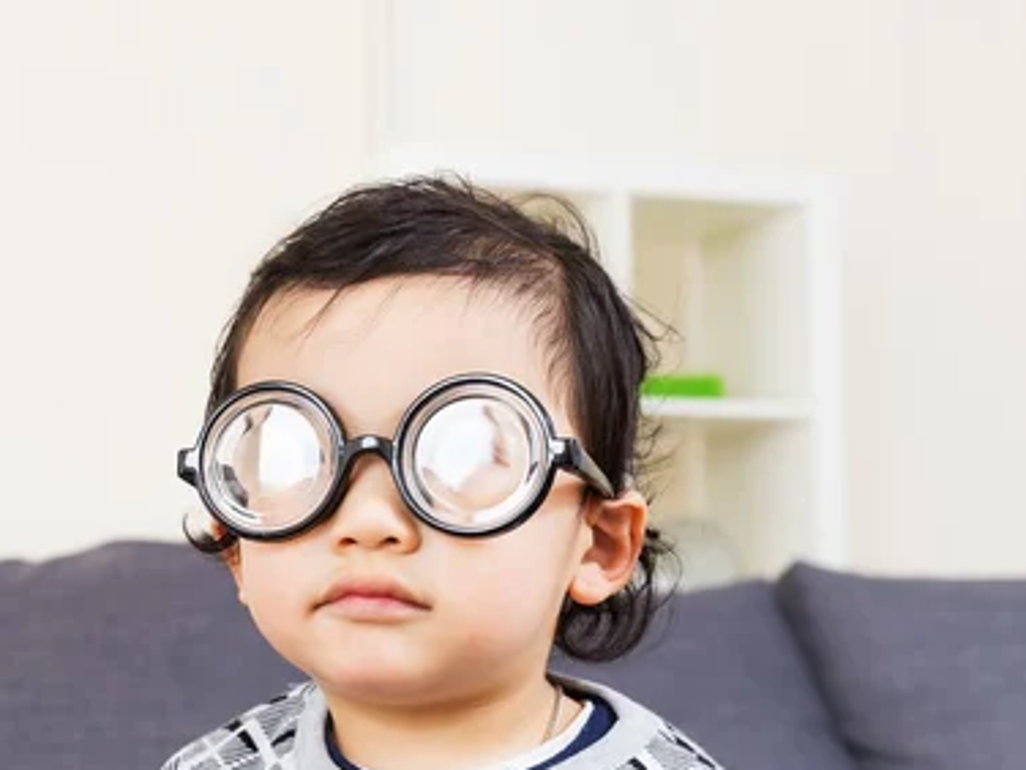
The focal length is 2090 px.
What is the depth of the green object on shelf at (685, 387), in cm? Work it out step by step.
Opposite edges: (643, 386), (726, 386)
Physical size ≈ 13.0 cm
Size in the image = 726 - 643 = 83 px
Distance from the camera = focal length * physical size / size in the image = 2090 * 13.0 / 83 = 327.3 cm
